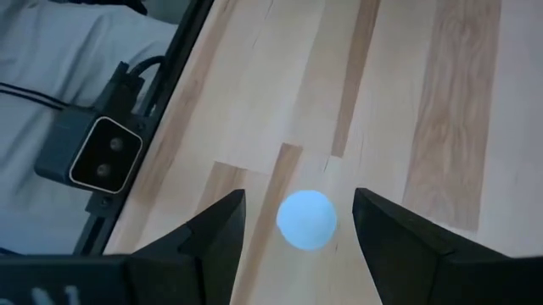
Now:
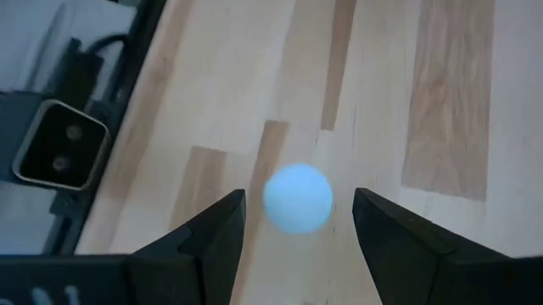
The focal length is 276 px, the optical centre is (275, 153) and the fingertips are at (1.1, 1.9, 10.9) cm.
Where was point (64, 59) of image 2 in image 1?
[112, 80]
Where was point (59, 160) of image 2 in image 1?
[102, 167]
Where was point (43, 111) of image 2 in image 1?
[95, 125]
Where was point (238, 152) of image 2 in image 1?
[255, 170]
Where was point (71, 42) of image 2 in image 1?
[120, 66]
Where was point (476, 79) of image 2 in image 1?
[475, 119]
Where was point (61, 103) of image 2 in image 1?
[109, 119]
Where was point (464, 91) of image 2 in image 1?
[464, 129]
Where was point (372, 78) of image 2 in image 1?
[381, 110]
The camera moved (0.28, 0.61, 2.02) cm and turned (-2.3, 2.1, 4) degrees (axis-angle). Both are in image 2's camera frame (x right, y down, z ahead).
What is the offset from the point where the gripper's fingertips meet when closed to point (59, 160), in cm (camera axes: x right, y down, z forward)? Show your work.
In image 1: (102, 167)
Lens distortion: small
Without the rotation = (102, 167) rotated by (2.3, -2.1, -4) degrees = (89, 169)
Parallax in x = 89 - 59 = 30 px
Pixels from centre = 89 - 275 = -186 px
Depth = (focal length · move right - pixels from centre · move ahead) / parallax = (276 · 0.28 - (-186) · 2.02) / 30 = (77.28 - (-375.72)) / 30 = 453 / 30 = 15.1 cm
Right of the camera ≈ -12.0 cm
Down from the camera ≈ 0.4 cm
Offset = (right, down, depth) - fingertips = (-12.0, 0.4, 15.1) - (1.1, 1.9, 10.9) = (-13.1, -1.5, 4.2) cm
Between the fingers? no
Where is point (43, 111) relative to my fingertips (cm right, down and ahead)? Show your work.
In image 1: (95, 125)
Lens distortion: small
Without the rotation = (95, 125) rotated by (2.3, -2.1, -4) degrees = (77, 126)
Parallax in x = 77 - 43 = 34 px
Pixels from centre = 77 - 275 = -198 px
Depth = (focal length · move right - pixels from centre · move ahead) / parallax = (276 · 0.28 - (-198) · 2.02) / 34 = (77.28 - (-399.96)) / 34 = 477.24 / 34 = 14.0 cm
Right of the camera = (x - centre x) · depth / focal length = (43 - 275) · 14.0 / 276 = -11.8 cm
Down from the camera = (y - centre y) · depth / focal length = (111 - 153) · 14.0 / 276 = -2.1 cm
Offset = (right, down, depth) - fingertips = (-11.8, -2.1, 14.0) - (1.1, 1.9, 10.9) = (-12.9, -4.0, 3.1) cm
Between the fingers? no
